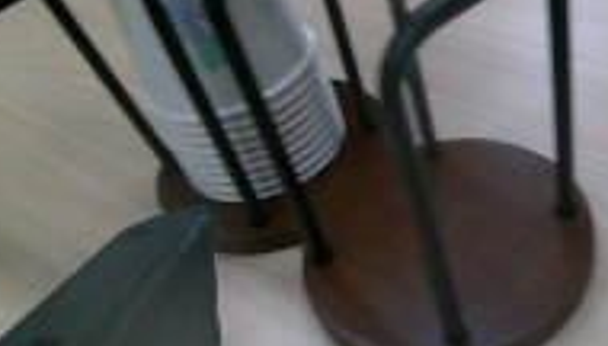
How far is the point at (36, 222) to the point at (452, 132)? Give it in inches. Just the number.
7.8
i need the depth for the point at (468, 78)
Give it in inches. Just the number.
13.1
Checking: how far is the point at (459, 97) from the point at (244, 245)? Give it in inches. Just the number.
4.8
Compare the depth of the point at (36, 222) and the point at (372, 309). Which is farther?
point at (36, 222)
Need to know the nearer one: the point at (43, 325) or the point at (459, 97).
point at (43, 325)
